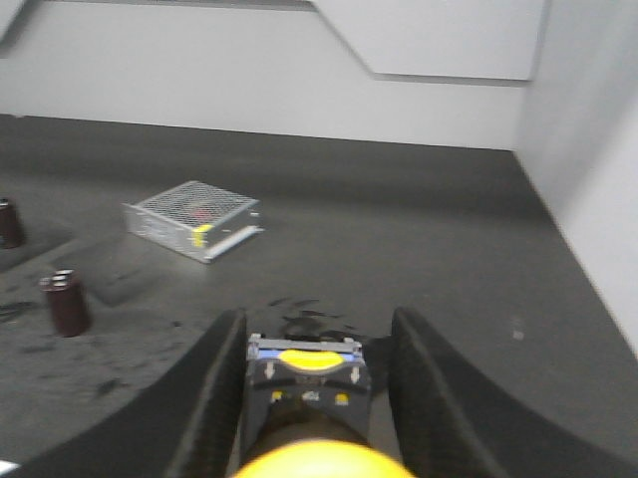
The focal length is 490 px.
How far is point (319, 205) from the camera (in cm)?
68.5
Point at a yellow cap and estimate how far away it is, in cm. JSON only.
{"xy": [311, 458], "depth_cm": 7.1}
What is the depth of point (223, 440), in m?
0.093
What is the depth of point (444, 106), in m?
0.896
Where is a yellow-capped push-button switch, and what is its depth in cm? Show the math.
Position in the image: (302, 358)
Endpoints: (279, 358), (343, 362)
Apparent size = sqrt((343 - 279)**2 + (362 - 358)**2) = 64 px
Actual size ~ 1.4 cm
Depth = focal length * actual size / apparent size = 490 * 1.4 / 64 = 10.7 cm
